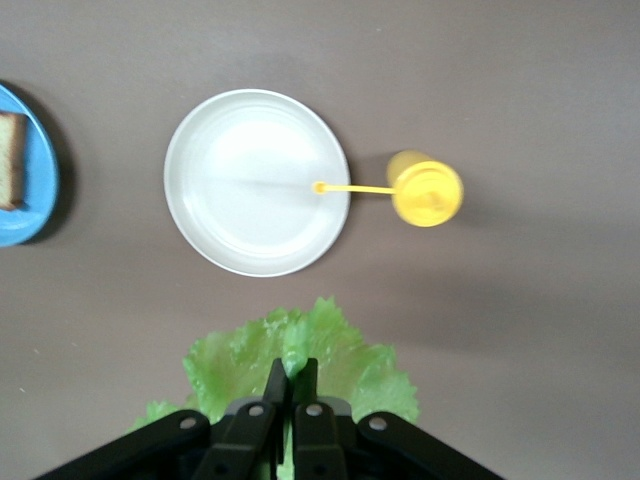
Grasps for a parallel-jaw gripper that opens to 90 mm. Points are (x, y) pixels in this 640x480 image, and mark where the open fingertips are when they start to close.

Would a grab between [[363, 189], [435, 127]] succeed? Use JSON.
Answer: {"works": false, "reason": "slips"}

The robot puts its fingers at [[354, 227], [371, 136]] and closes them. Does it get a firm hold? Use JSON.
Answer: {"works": false, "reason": "misses"}

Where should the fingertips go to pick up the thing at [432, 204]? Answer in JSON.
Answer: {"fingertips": [[389, 219], [461, 160]]}

